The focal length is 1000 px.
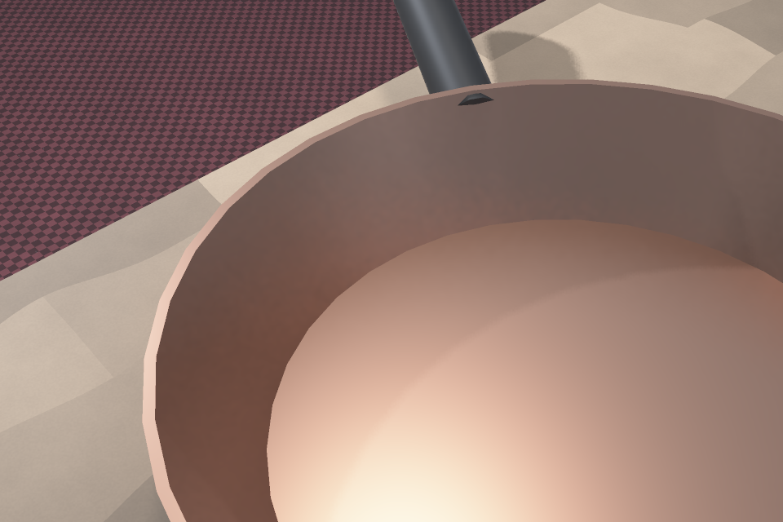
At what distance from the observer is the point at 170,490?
225mm

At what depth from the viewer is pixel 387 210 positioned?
0.34 metres

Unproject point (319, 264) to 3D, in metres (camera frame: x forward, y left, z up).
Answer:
(0.324, 0.023, -0.001)

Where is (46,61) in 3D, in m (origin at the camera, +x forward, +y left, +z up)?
(1.763, 0.607, 0.350)

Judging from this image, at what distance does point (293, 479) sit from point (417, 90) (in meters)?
0.20

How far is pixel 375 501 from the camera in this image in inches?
10.65

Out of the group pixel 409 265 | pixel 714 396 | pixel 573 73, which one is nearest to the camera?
pixel 714 396

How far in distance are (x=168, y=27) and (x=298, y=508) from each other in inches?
66.84

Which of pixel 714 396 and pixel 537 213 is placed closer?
pixel 714 396

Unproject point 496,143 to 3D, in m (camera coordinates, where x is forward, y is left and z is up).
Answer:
(0.349, -0.036, 0.041)

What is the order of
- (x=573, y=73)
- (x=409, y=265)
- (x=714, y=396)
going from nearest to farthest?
(x=714, y=396) → (x=409, y=265) → (x=573, y=73)

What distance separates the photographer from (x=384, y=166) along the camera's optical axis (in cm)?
33.8

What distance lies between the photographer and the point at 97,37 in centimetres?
182.2

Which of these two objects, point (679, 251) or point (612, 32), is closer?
point (679, 251)

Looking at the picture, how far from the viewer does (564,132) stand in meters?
0.35

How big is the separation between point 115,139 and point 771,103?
1318mm

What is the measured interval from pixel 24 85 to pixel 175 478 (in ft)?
5.32

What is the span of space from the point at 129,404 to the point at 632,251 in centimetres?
17.3

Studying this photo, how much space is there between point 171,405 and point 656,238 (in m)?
0.18

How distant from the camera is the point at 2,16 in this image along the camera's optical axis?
1.89 meters

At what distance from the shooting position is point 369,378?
0.30 meters

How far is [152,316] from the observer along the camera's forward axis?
0.33 metres
